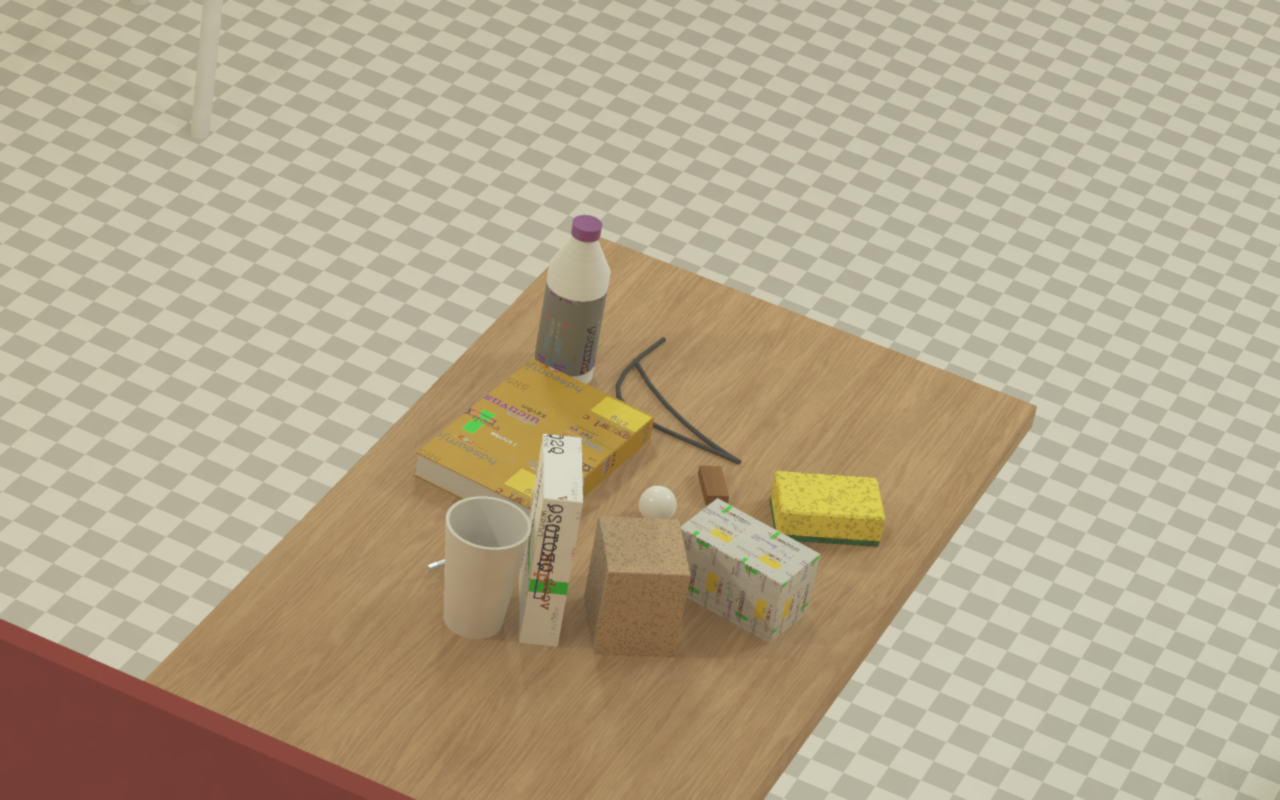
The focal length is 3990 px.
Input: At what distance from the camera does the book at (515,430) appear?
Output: 3.90 m
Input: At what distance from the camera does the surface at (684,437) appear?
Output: 3.98 m
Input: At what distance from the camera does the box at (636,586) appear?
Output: 3.64 m
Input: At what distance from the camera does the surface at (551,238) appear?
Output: 5.78 m
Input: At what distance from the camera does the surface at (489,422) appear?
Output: 3.91 m
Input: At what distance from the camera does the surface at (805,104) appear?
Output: 6.19 m
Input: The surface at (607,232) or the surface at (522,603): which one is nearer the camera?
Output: the surface at (522,603)
